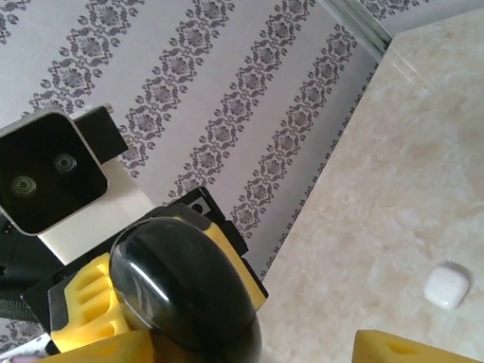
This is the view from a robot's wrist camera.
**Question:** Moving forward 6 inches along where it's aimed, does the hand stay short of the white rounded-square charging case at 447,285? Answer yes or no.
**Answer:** yes

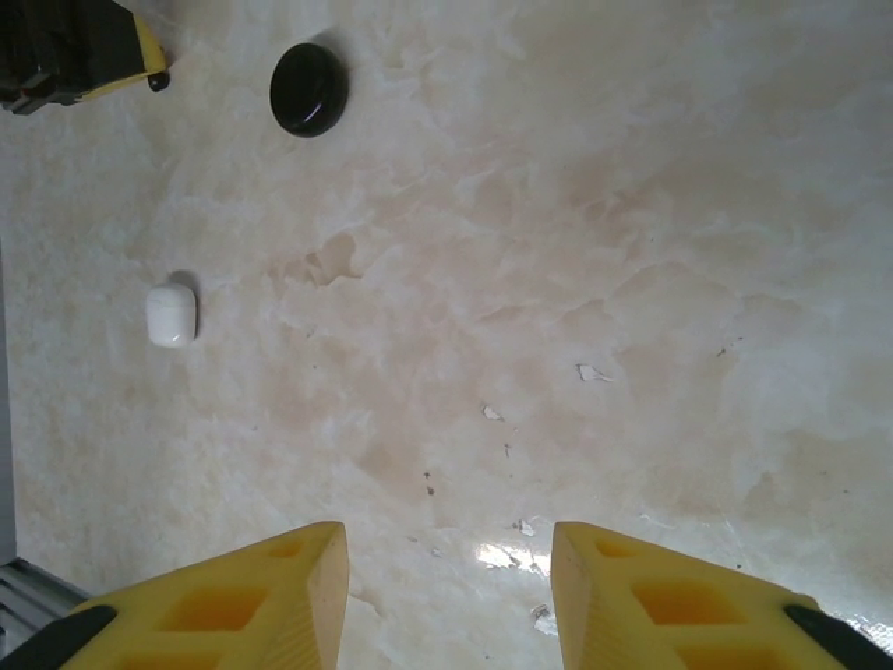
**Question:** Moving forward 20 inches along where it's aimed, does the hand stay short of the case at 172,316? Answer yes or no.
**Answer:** no

